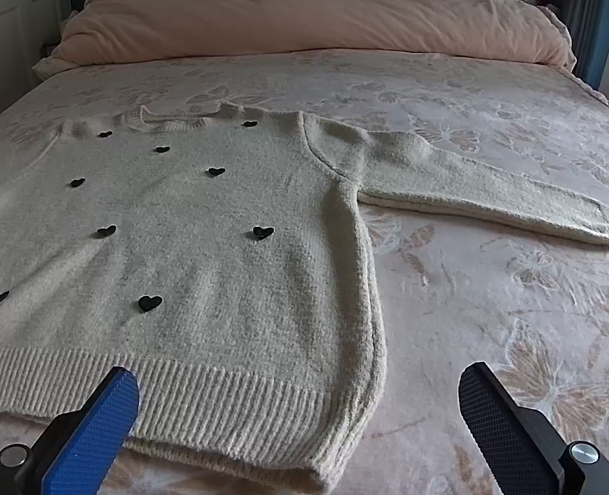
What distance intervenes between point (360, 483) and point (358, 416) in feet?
0.146

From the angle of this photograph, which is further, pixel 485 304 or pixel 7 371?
pixel 485 304

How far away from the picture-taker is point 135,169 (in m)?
0.469

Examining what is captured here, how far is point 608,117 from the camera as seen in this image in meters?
0.862

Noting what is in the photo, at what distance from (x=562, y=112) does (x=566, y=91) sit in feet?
0.958

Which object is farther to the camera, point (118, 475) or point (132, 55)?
point (132, 55)

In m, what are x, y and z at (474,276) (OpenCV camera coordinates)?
(0.163, 0.027, 0.359)

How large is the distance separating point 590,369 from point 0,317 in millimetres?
508

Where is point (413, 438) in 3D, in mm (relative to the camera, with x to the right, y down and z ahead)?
(73, 126, 238)

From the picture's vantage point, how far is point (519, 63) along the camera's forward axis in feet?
3.959

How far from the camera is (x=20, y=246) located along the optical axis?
0.349m

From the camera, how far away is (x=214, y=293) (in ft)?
1.027

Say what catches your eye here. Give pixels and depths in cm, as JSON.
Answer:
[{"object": "pink floral bedspread", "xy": [588, 330], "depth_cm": 30.0}, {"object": "folded peach duvet", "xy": [317, 13], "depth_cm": 96.8}]

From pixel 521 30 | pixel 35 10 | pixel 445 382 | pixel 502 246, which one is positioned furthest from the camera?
pixel 35 10

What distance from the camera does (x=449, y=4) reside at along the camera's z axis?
1.147 m

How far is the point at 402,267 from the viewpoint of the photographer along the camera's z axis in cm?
36.7

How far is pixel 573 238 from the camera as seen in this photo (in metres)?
0.405

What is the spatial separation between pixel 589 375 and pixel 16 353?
0.467 metres
